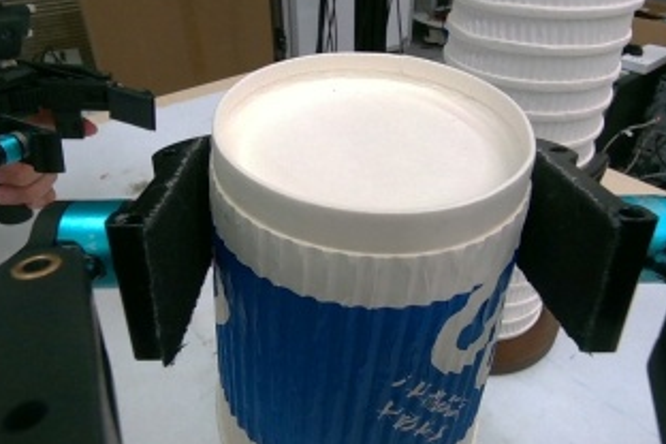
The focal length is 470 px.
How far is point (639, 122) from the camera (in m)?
1.524
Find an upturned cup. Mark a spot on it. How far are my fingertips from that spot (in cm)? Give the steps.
Where the fingertips would meet: at (359, 220), depth: about 11.2 cm
Upturned cup: at (366, 291), depth: about 7.1 cm
Forward = object depth - fingertip depth = 7.1 - 11.2 = -4.1 cm
Right of the fingertips: about -0.2 cm
Down from the fingertips: about 0.8 cm
Total distance = sqrt(forward^2 + right^2 + down^2) = sqrt((-4.1)^2 + (-0.2)^2 + 0.8^2) = 4.2 cm
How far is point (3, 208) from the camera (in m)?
0.325
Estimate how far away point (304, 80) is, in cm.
10.1
